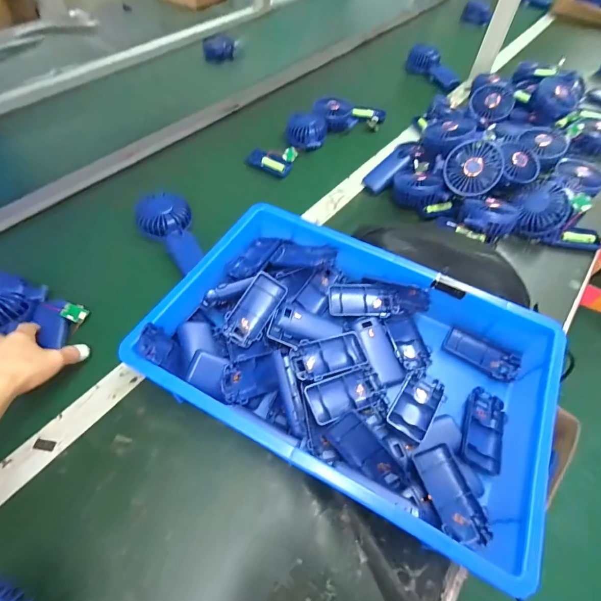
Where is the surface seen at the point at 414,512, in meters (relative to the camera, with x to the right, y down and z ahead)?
(0.105, 0.196, 0.328)

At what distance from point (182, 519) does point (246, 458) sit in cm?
8.4

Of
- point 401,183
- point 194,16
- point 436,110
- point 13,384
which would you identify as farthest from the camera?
point 194,16

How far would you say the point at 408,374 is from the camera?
1.473 ft

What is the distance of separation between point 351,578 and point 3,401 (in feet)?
1.240

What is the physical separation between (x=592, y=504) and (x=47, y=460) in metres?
1.488

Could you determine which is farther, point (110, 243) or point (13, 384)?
point (110, 243)

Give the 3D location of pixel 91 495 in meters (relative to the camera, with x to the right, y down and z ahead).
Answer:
(-0.220, 0.205, 0.373)

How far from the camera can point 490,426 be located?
41.8 centimetres

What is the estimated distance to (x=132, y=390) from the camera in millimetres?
438

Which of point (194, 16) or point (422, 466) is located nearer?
point (422, 466)

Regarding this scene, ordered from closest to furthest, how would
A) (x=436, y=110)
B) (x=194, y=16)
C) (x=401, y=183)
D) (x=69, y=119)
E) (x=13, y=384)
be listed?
(x=13, y=384), (x=401, y=183), (x=436, y=110), (x=69, y=119), (x=194, y=16)

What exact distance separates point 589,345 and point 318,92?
1337 millimetres

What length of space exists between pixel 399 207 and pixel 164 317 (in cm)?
46.1

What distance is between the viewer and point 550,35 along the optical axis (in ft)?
3.730

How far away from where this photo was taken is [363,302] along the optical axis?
49.6 cm

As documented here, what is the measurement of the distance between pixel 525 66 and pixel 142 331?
3.568 ft

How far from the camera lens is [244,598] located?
332 millimetres

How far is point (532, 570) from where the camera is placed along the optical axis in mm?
288

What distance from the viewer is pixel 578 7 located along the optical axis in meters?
1.184

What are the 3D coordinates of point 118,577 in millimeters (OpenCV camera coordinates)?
(-172, 261, 335)

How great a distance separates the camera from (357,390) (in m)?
0.428

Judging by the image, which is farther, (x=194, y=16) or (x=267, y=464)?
(x=194, y=16)
